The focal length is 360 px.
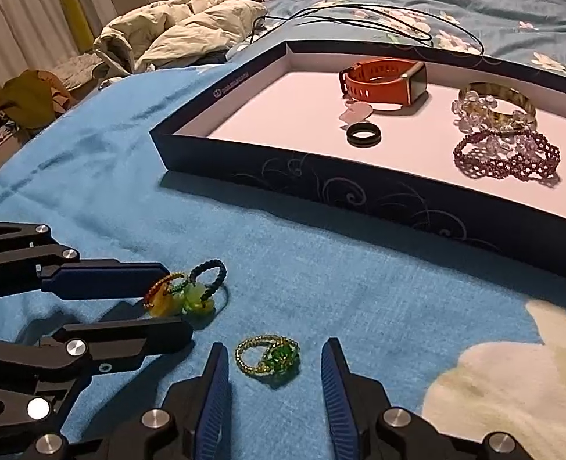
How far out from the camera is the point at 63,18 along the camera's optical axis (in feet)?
6.102

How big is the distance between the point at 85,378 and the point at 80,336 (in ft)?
0.056

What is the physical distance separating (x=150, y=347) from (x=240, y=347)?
0.036 meters

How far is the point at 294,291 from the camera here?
0.151m

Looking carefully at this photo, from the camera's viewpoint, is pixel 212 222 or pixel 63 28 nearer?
pixel 212 222

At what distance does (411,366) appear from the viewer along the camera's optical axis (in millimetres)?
116

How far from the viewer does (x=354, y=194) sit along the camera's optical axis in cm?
16.8

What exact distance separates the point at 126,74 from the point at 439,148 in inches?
28.76

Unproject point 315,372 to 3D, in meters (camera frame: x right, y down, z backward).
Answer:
(0.012, 0.052, -0.123)

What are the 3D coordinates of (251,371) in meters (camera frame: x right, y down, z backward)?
(-0.012, 0.053, -0.126)

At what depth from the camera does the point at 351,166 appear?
0.512 feet

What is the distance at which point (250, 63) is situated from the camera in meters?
0.294

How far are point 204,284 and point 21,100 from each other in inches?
83.03

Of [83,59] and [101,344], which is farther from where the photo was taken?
[83,59]

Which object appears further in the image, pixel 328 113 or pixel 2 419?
pixel 328 113

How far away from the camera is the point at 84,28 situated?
192.1 cm

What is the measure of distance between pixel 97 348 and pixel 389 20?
0.762 m

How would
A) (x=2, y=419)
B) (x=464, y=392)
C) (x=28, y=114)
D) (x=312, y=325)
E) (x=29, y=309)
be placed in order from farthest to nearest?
(x=28, y=114) → (x=29, y=309) → (x=312, y=325) → (x=464, y=392) → (x=2, y=419)

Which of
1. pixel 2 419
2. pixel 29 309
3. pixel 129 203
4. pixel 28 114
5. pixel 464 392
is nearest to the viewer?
pixel 2 419

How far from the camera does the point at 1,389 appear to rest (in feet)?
0.263

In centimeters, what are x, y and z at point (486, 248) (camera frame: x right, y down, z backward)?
(9.2, 0.6, -14.2)

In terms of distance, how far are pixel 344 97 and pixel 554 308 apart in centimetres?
21.5

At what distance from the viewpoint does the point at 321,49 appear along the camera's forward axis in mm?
310
